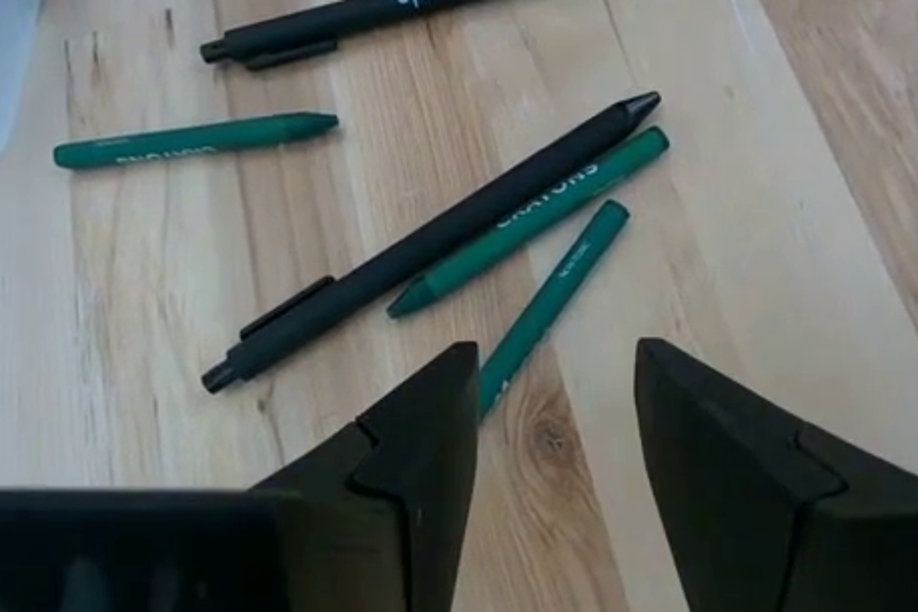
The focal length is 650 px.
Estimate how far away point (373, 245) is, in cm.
18.3
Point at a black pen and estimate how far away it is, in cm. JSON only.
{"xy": [289, 39], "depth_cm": 20.0}
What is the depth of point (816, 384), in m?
0.16
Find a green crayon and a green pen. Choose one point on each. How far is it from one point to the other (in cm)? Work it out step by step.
Green crayon: pixel (494, 245), depth ≈ 17.3 cm
Green pen: pixel (299, 125), depth ≈ 19.2 cm
Offset in the image plane ≈ 6.8 cm
Depth offset = 19.2 - 17.3 = 1.9 cm
Straight-line distance = √(offset in the image plane² + depth offset²) = √(6.8² + 1.9²) = 7.1 cm
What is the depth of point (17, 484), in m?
0.17
